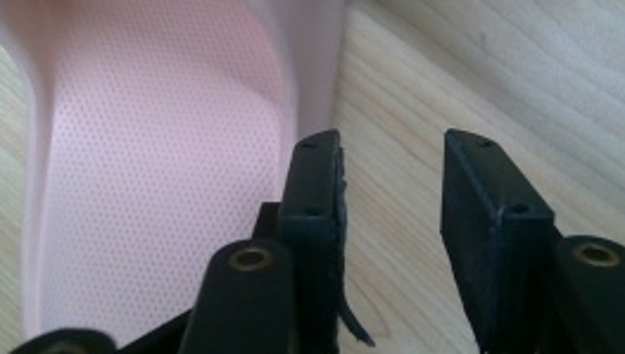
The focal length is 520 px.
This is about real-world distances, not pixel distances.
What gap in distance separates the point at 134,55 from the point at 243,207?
5.8 centimetres

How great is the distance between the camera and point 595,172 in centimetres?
17.5

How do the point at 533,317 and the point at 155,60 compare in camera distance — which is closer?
the point at 533,317

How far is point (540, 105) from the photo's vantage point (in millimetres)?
175

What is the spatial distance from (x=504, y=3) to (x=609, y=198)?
78mm

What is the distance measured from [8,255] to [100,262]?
0.056 m

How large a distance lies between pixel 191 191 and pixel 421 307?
8.8cm

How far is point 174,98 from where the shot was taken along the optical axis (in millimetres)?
160

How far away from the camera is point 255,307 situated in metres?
0.066

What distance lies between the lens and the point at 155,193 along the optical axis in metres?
0.159

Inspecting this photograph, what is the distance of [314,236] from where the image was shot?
79mm

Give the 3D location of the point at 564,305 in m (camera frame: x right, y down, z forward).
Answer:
(0.033, 0.017, 0.067)

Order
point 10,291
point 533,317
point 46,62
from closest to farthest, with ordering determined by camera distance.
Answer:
point 533,317 < point 46,62 < point 10,291

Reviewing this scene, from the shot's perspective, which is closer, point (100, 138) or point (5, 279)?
point (100, 138)

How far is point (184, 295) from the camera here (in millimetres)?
158

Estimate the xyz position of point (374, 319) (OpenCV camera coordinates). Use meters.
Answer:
(0.022, 0.049, 0.183)

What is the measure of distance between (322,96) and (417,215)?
5.4 cm

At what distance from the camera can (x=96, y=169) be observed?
0.160m

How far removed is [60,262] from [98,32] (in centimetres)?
7.1

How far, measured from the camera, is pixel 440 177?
0.179 m

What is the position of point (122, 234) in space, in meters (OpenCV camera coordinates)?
(-0.056, 0.017, 0.160)

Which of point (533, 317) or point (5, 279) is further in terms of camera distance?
point (5, 279)

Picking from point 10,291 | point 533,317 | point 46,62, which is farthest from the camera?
point 10,291
